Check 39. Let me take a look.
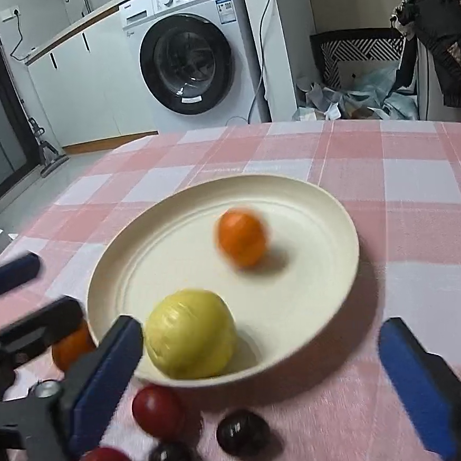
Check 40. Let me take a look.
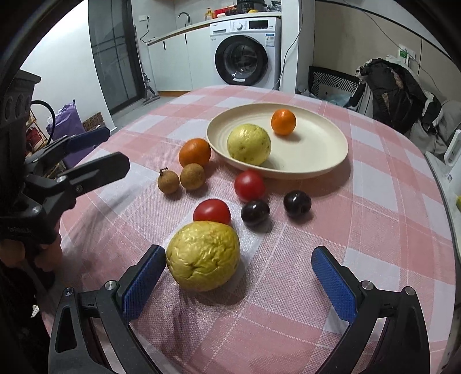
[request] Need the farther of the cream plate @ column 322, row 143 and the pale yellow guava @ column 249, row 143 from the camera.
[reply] The cream plate.
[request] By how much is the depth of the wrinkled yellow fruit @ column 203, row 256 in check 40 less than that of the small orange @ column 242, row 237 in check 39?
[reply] 12.5 centimetres.
